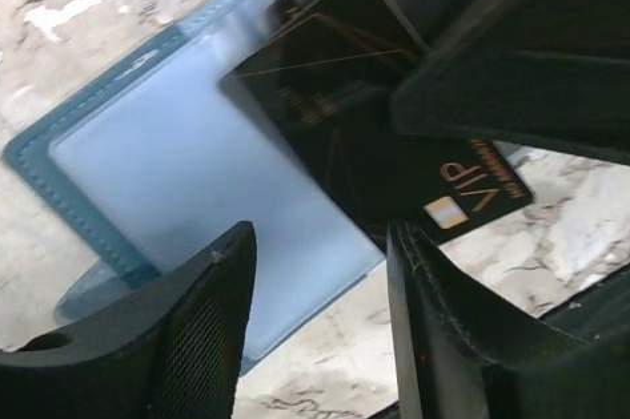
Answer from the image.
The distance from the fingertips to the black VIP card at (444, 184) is 4 cm.
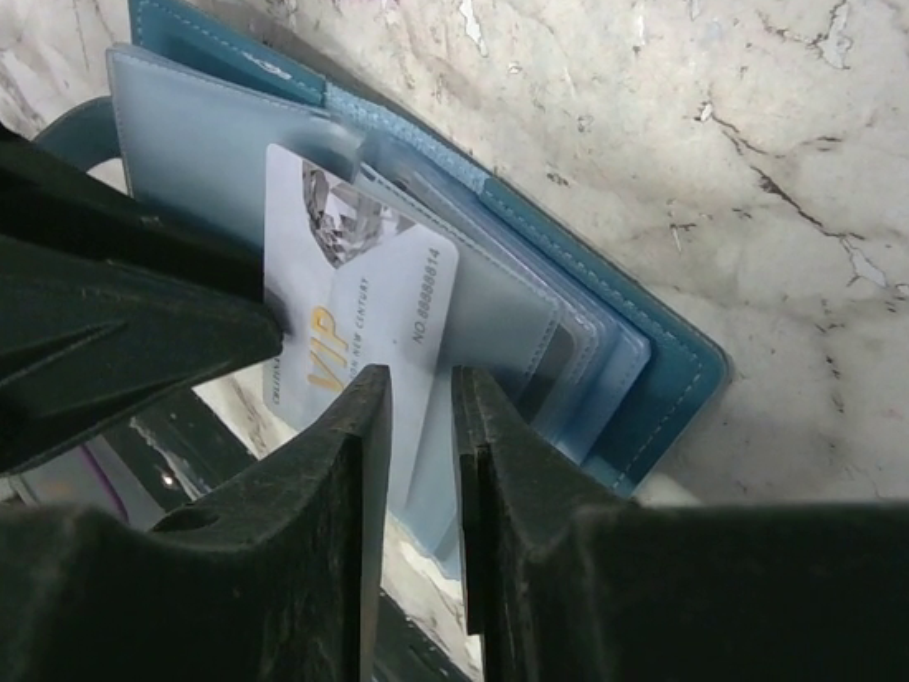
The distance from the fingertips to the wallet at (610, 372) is 4 cm.
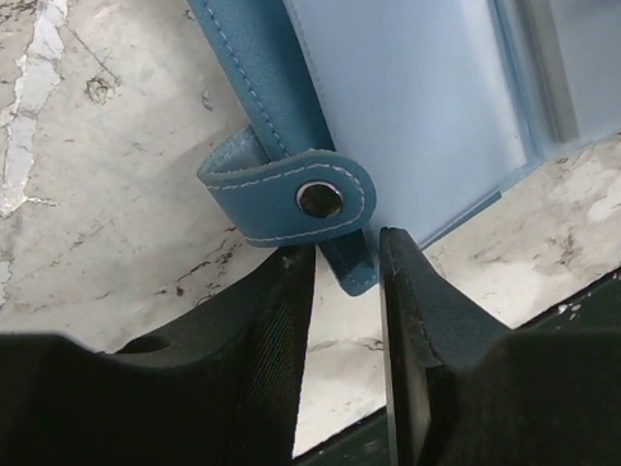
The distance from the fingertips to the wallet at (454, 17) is 6 cm.
